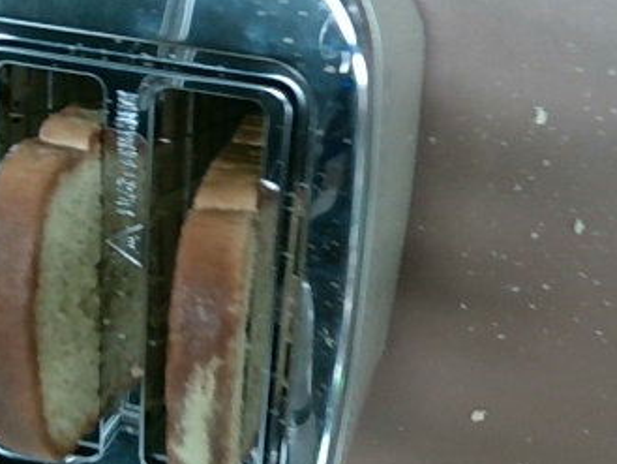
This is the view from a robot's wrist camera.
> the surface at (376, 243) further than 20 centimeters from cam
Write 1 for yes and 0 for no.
1
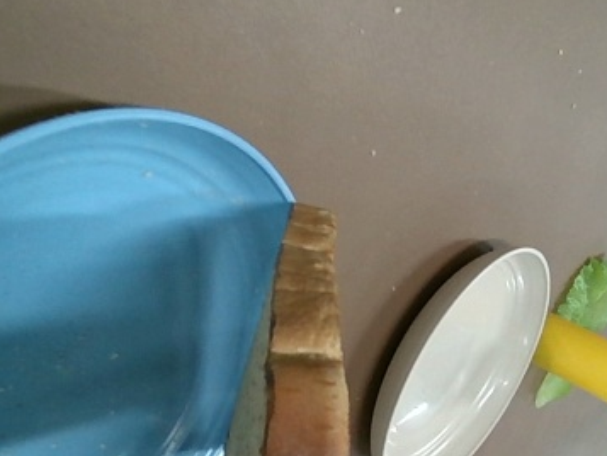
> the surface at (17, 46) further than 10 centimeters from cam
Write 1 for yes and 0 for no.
1
